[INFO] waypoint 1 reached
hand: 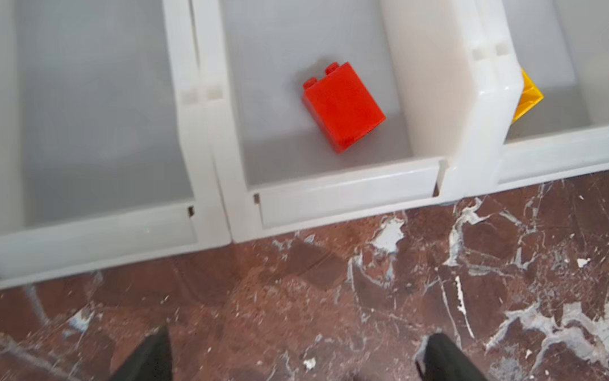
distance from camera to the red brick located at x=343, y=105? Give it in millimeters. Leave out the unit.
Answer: 213
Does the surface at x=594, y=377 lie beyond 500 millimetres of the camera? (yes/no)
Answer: no
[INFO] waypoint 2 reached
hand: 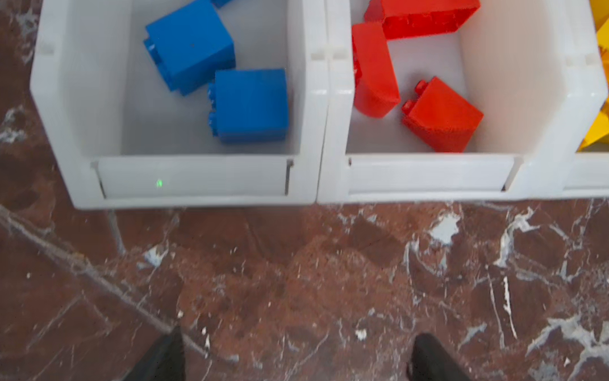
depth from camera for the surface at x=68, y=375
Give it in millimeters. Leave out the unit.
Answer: 209
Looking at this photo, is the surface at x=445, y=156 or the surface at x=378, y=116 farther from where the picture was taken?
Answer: surface at x=378, y=116
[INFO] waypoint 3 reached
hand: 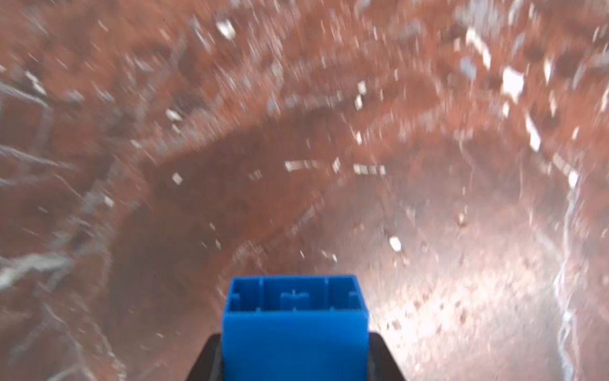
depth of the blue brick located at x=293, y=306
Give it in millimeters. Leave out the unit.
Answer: 92
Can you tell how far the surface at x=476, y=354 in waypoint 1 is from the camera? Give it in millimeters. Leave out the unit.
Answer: 231
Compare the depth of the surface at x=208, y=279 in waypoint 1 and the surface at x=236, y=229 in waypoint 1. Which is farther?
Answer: surface at x=208, y=279 in waypoint 1
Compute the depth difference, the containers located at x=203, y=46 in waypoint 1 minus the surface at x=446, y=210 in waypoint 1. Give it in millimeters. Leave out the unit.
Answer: -89
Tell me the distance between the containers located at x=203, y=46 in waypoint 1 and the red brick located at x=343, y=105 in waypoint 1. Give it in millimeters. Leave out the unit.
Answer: 91
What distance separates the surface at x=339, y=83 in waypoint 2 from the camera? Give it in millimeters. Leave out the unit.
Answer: 161
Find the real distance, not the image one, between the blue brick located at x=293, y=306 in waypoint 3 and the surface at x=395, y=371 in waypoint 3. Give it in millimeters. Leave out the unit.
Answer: 24
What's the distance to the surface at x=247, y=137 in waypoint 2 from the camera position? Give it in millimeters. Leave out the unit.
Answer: 211
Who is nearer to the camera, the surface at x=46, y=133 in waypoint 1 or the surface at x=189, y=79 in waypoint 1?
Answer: surface at x=189, y=79 in waypoint 1
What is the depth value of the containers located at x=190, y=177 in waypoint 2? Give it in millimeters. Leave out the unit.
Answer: 188
